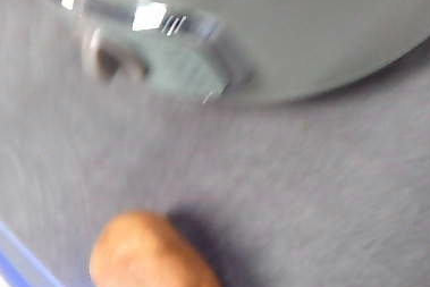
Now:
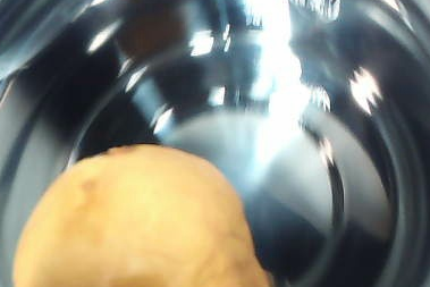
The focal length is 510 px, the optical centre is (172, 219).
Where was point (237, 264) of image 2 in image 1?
moved
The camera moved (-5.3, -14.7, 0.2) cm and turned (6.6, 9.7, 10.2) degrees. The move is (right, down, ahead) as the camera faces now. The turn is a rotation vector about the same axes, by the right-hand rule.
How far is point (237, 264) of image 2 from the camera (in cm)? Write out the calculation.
Match in image 1: it moved, so can't triangulate
Depth by eye ≈ 9.9 cm
